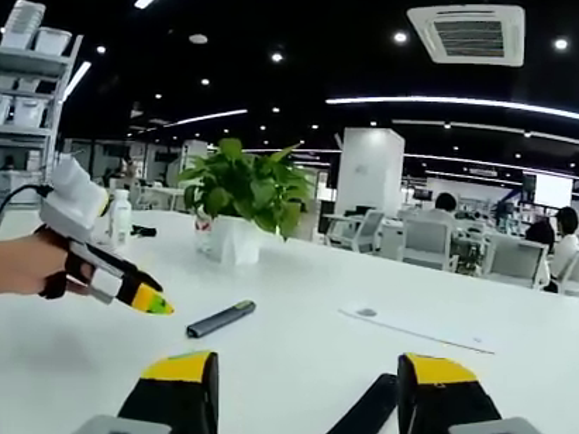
how far apart the remote located at [357, 420] and point [326, 175]
I need it in feet. Answer in JSON. -> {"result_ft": 17.3}
Point [507, 119] is how far from point [447, 120]? I need it in feet. Answer in JSON. -> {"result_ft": 3.8}
Give me the depth of point [447, 120]. I need it in feet. Answer in JSON. -> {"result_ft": 15.1}
How far does the remote located at [357, 420] lie from the point of view of this shot? I need it in feet. Answer in JSON. -> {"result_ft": 0.7}
Need depth of point [531, 338] from the camera. I need it in feet. Answer in JSON. -> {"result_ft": 1.3}
